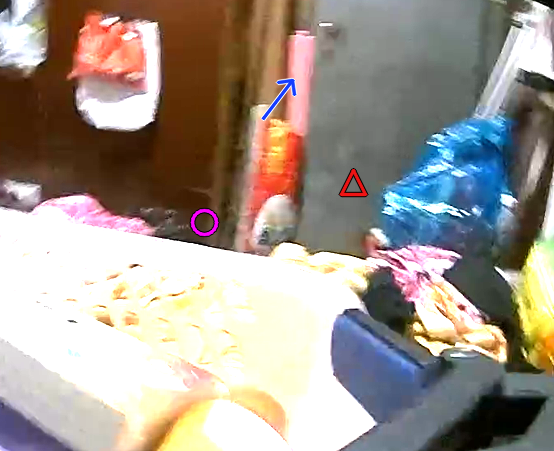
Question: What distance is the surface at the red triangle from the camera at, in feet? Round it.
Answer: ~9 feet.

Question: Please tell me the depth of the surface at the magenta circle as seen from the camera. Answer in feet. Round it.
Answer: ~8 feet.

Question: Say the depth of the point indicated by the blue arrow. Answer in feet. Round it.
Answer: ~9 feet.

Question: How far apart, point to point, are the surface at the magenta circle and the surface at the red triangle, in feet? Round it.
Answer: ~2 feet.

